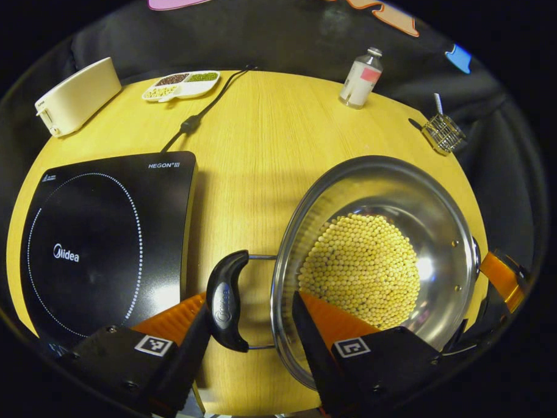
The distance from the camera to the spot at (282, 82) is 0.37 metres.
The distance from the camera to the spot at (105, 257) is 0.11 metres.
The distance from the camera to the spot at (275, 324) is 0.10 metres.
The distance from the camera to the spot at (339, 119) is 0.33 metres.
The distance from the camera to the spot at (412, 199) is 0.20 metres.
The distance from the camera to the spot at (109, 237) is 0.12 metres.
Looking through the camera, the spot at (304, 284) is about 0.18 metres away.
The actual distance between the spot at (275, 324) and the spot at (105, 257) is close to 0.15 metres.
